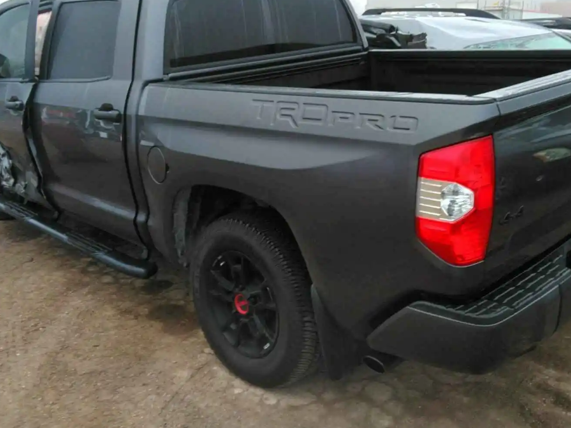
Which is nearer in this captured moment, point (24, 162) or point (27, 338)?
point (27, 338)

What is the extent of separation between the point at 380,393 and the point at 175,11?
223 centimetres

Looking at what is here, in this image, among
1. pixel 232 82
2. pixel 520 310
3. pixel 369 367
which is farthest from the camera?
pixel 232 82

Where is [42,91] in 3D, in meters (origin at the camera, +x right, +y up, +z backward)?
(-1.59, 0.80, -3.99)

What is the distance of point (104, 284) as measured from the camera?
14.0 ft

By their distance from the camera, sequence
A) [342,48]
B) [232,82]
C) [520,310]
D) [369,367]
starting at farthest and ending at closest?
[342,48] > [232,82] > [369,367] > [520,310]

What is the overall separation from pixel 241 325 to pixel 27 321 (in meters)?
1.54

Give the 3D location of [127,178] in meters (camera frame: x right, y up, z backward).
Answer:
(-0.87, 0.20, -3.41)

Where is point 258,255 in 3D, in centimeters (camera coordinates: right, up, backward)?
(-12, -18, -274)

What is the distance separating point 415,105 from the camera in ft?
6.75

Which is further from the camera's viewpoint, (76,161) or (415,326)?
(76,161)

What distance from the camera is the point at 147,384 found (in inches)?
124

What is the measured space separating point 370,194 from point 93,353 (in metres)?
2.04

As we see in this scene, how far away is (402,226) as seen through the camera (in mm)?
2125

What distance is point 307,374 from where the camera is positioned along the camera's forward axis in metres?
2.89

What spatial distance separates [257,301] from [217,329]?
37cm

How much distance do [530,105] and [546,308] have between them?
2.39 ft

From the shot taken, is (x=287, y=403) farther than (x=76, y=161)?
No

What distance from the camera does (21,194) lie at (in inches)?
187

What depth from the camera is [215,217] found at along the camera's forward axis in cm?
314

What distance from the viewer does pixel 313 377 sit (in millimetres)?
3140

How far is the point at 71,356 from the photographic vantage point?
3.42 metres

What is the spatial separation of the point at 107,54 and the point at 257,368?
76.1 inches
